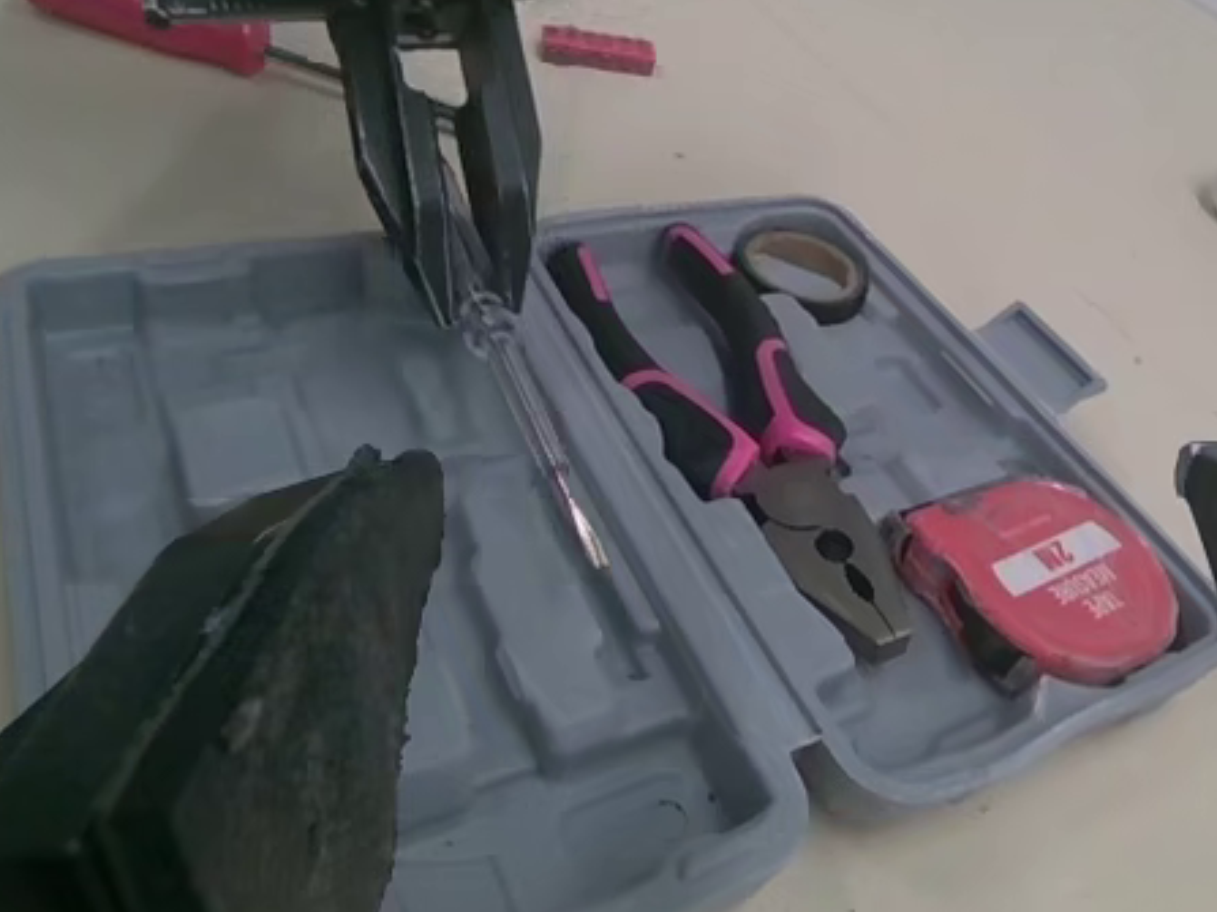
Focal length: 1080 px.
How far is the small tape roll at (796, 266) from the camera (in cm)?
35.7
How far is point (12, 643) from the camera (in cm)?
18.5
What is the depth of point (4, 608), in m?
0.205
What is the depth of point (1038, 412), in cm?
30.0
